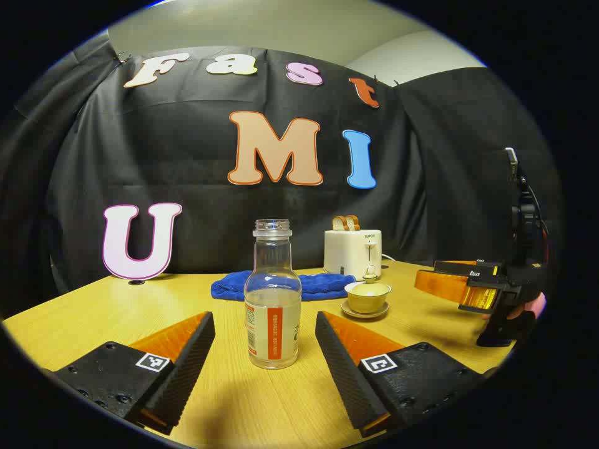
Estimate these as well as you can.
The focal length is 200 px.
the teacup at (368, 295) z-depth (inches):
13
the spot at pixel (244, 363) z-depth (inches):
7
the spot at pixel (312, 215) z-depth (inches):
29
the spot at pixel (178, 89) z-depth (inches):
21
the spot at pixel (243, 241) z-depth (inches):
25
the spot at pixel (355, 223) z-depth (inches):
24
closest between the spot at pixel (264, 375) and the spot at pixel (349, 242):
spot at pixel (264, 375)
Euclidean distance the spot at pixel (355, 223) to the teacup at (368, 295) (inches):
13
